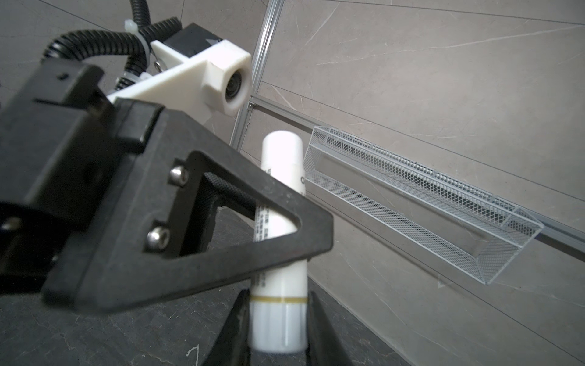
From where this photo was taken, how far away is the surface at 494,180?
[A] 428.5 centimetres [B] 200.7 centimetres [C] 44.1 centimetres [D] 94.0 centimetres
C

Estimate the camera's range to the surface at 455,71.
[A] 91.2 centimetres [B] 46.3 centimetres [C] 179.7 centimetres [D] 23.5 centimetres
B

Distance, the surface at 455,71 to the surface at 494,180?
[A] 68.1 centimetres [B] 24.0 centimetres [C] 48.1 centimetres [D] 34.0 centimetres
B

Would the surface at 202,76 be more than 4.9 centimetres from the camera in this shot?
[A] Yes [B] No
A

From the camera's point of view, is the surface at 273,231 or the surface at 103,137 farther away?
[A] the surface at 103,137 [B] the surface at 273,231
B

